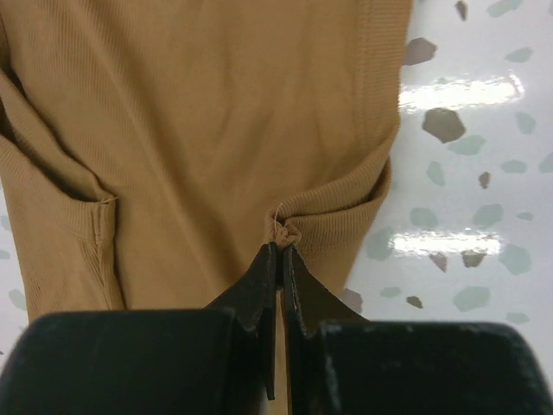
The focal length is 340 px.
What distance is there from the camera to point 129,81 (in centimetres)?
18.2

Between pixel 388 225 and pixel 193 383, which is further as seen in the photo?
pixel 388 225

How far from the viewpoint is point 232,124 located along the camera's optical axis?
0.604ft

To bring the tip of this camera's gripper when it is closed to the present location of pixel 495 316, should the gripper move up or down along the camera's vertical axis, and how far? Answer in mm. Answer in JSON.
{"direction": "down", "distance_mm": 40}

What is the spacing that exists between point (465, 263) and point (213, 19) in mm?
186

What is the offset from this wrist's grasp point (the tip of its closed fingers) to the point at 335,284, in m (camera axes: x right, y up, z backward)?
(0.030, -0.021, -0.035)

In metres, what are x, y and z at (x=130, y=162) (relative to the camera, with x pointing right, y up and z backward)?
(-0.089, 0.029, -0.195)

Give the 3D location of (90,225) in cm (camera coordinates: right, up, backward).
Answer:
(-11.0, -0.7, -19.1)

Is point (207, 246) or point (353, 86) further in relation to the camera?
point (207, 246)

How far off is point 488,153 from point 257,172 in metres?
0.120

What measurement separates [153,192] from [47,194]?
0.058 meters

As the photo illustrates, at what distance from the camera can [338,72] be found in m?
0.169

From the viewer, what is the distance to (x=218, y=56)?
17.7cm

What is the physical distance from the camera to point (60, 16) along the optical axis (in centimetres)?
18.1

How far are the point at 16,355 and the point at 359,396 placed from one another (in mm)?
32

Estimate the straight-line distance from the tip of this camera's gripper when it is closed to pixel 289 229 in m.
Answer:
0.011

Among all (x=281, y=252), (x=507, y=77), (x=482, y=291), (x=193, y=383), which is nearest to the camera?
(x=193, y=383)

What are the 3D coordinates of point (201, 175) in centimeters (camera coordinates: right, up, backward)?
(-4.6, 2.1, -19.2)

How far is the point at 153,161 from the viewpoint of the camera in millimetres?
187

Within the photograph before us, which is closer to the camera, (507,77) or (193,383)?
(193,383)

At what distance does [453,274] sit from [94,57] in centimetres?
23.2

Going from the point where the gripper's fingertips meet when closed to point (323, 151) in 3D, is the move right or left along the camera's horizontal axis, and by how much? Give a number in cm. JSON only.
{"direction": "right", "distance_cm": 2.3}

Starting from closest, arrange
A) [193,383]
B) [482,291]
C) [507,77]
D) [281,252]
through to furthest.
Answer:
1. [193,383]
2. [281,252]
3. [507,77]
4. [482,291]

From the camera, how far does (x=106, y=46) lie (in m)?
0.179

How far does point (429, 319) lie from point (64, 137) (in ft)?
0.731

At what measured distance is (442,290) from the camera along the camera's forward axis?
0.627 ft

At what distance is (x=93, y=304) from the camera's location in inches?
8.48
